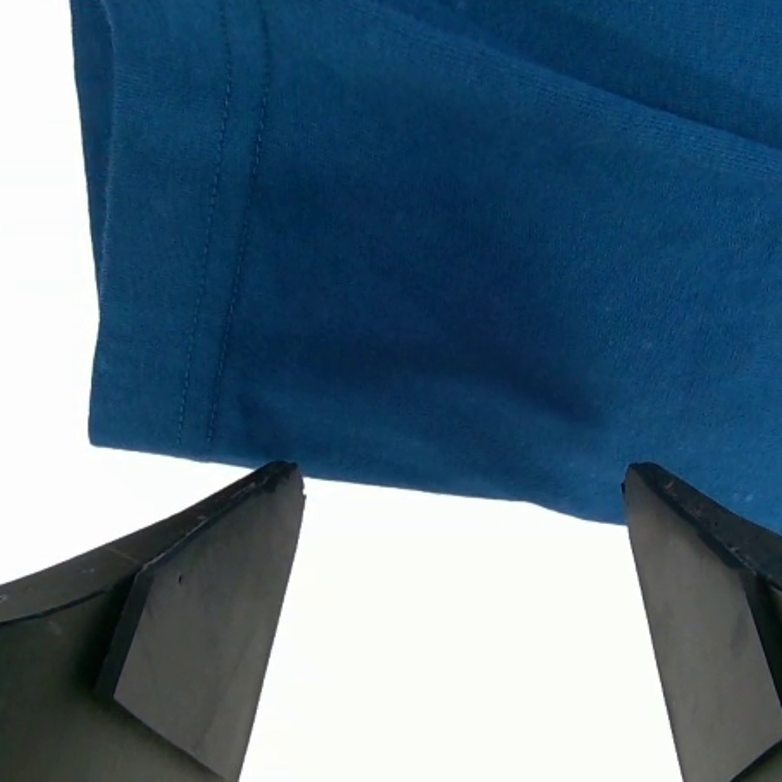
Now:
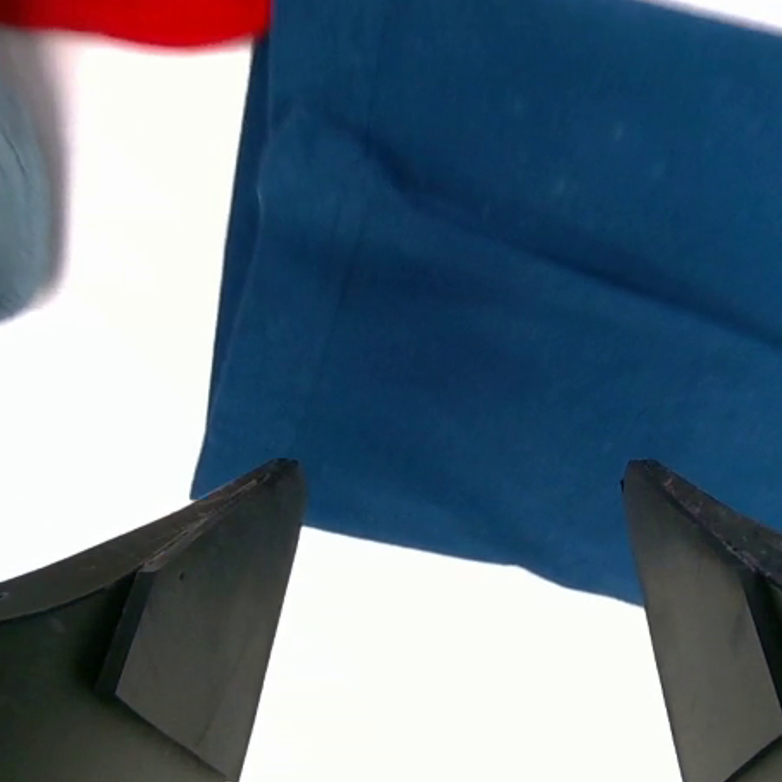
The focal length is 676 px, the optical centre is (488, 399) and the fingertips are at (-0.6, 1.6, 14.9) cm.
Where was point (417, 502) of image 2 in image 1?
[394, 432]
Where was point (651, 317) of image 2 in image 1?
[711, 155]
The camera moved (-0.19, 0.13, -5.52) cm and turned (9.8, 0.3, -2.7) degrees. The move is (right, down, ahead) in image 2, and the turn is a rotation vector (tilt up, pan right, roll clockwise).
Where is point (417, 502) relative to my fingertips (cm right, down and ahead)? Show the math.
Same point in image 1: (394, 432)
Lens distortion: small
With the camera's turn undone = (394, 432) rotated by (-9.8, -0.3, 2.7) degrees = (384, 545)
Parallax in y = 545 - 502 = 43 px
Pixels from centre = 545 - 399 = 146 px
Depth = (focal length * move down - pixels from centre * move ahead) / parallax = (676 * 0.13 - 146 * (-5.52)) / 43 = (87.88 - (-805.92)) / 43 = 893.8 / 43 = 20.8 cm
Right of the camera = (x - centre x) * depth / focal length = (417 - 488) * 20.8 / 676 = -2.2 cm
Down from the camera = (y - centre y) * depth / focal length = (502 - 399) * 20.8 / 676 = 3.2 cm
From the fingertips = (right, down, depth) - fingertips = (-2.2, 3.2, 20.8) - (-0.6, 1.6, 14.9) = (-1.6, 1.6, 5.9) cm
If I closed now, would that point be between the fingertips? no
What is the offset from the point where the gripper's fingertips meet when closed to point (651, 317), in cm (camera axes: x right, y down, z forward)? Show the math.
Same point in image 1: (711, 155)
Lens distortion: small
With the camera's turn undone = (711, 155) rotated by (-9.8, -0.3, 2.7) degrees = (706, 289)
Parallax in x = 706 - 651 = 55 px
Pixels from centre = 706 - 488 = 218 px
Depth = (focal length * move right - pixels from centre * move ahead) / parallax = (676 * (-0.19) - 218 * (-5.52)) / 55 = (-128.44 - (-1203.36)) / 55 = 1074.92 / 55 = 19.5 cm
Right of the camera = (x - centre x) * depth / focal length = (651 - 488) * 19.5 / 676 = 4.7 cm
Down from the camera = (y - centre y) * depth / focal length = (317 - 399) * 19.5 / 676 = -2.4 cm
From the fingertips = (right, down, depth) - fingertips = (4.7, -2.4, 19.5) - (-0.6, 1.6, 14.9) = (5.3, -4.0, 4.6) cm
If I closed now, would that point be between the fingertips? no
